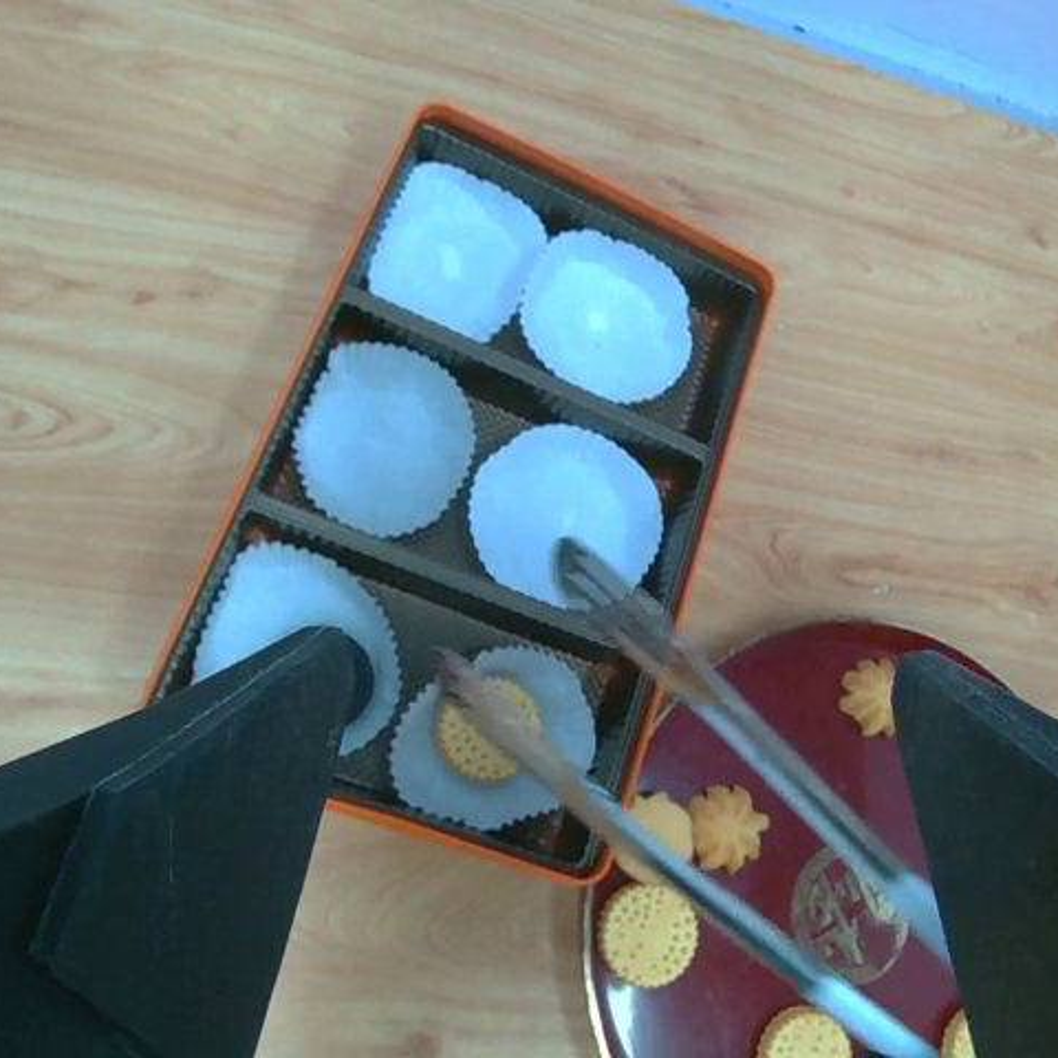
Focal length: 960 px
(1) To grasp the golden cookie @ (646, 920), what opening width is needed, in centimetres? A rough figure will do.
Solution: 5
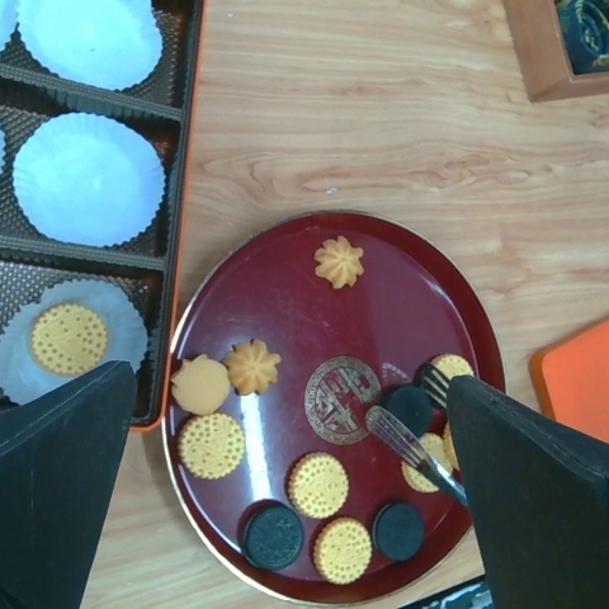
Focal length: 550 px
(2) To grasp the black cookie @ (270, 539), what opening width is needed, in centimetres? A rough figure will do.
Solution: 5
